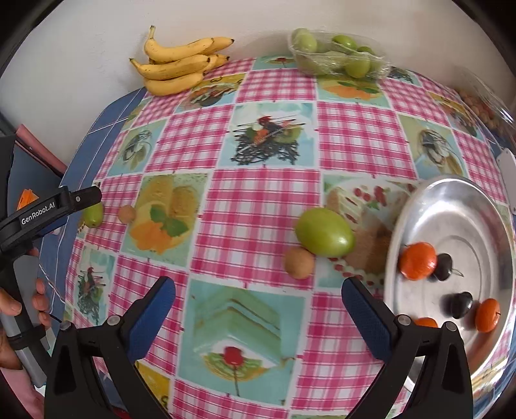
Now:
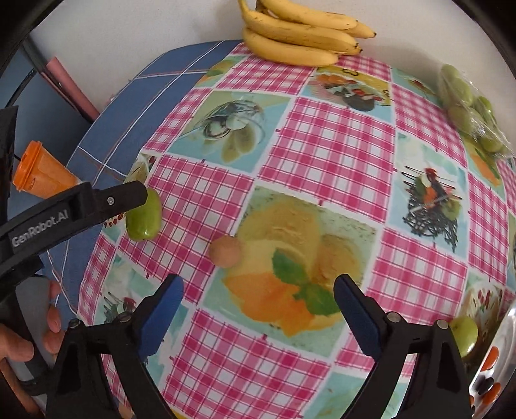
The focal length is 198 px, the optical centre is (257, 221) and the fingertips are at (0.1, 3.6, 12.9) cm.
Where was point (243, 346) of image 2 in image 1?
[139, 270]
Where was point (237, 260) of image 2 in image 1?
[135, 219]
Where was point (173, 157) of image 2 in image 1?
[108, 178]
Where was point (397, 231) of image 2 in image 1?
[225, 168]
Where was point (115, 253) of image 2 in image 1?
[83, 245]
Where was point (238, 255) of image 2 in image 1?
[135, 216]
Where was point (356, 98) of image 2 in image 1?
[210, 98]
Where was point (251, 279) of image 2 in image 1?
[140, 227]
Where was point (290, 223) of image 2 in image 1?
[157, 189]
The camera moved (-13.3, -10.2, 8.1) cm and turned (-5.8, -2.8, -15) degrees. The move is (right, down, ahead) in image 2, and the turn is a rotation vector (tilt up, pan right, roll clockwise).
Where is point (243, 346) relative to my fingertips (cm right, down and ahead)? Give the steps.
Same point in image 1: (139, 270)
Lens distortion: too large to triangulate
Depth ≈ 14.0 cm
Right of the camera ≈ -1.1 cm
Down from the camera ≈ 10.3 cm
From the fingertips = (right, down, depth) - fingertips = (-1.1, 10.3, 14.0) - (0.1, 3.6, 12.9) = (-1.2, 6.7, 1.1) cm
Would the fingertips close on that exact spot? no
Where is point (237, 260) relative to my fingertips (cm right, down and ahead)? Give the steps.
Same point in image 1: (135, 219)
Lens distortion: too large to triangulate
Depth ≈ 15.0 cm
Right of the camera = (x - centre x) * depth / focal length = (237 - 257) * 15.0 / 198 = -1.5 cm
Down from the camera = (y - centre y) * depth / focal length = (260 - 221) * 15.0 / 198 = 3.0 cm
From the fingertips = (right, down, depth) - fingertips = (-1.5, 3.0, 15.0) - (0.1, 3.6, 12.9) = (-1.6, -0.6, 2.1) cm
Would the fingertips close on that exact spot? no
